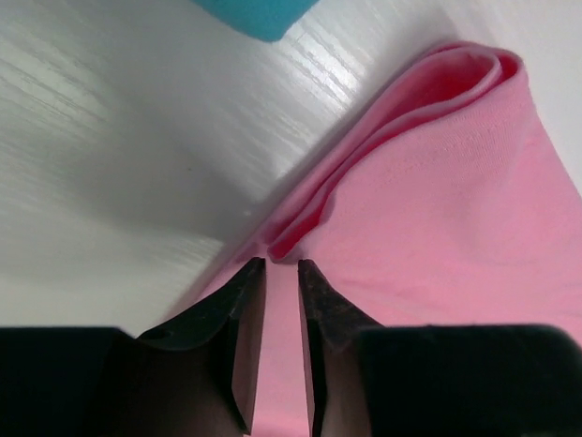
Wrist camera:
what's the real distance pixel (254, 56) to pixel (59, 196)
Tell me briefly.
The distance separating pixel (254, 56) and pixel (59, 196) is roughly 7.9 cm.
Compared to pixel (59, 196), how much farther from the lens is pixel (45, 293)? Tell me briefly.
The distance from the camera to pixel (45, 293) exceeds that to pixel (59, 196) by 2.1 cm.
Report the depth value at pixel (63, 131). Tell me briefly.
Relative to the camera, pixel (63, 131) sits at a depth of 11.0 cm.
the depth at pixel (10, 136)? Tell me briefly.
The distance from the camera to pixel (10, 136) is 10.7 cm.
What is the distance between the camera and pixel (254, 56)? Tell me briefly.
In this image, the depth of pixel (254, 56) is roughly 11.4 cm.
